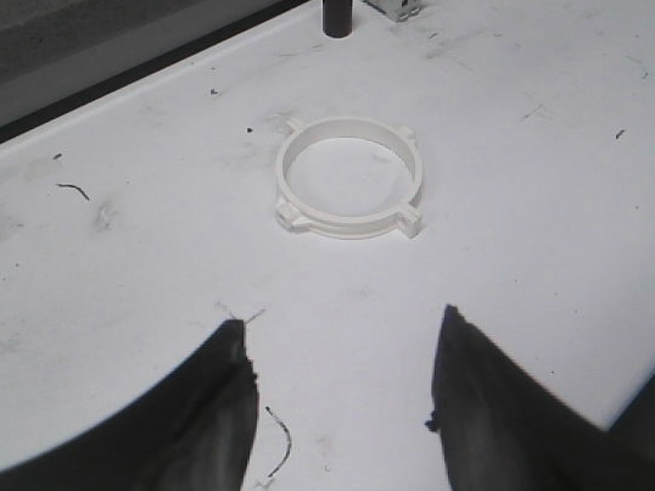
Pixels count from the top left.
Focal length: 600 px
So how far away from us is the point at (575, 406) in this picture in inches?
14.8

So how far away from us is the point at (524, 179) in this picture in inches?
19.5

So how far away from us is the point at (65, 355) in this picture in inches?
15.8

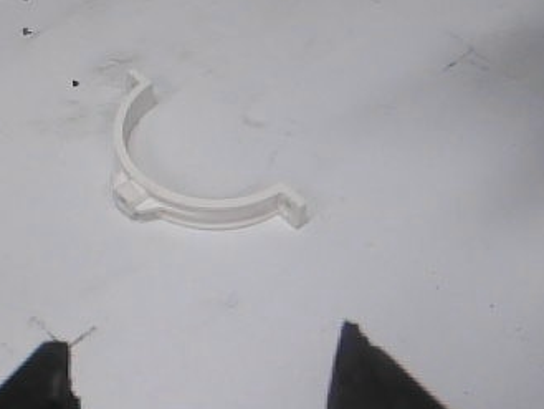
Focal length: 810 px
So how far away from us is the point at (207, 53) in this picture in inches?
21.7

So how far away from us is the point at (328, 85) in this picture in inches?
21.3

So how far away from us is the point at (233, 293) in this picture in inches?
16.9

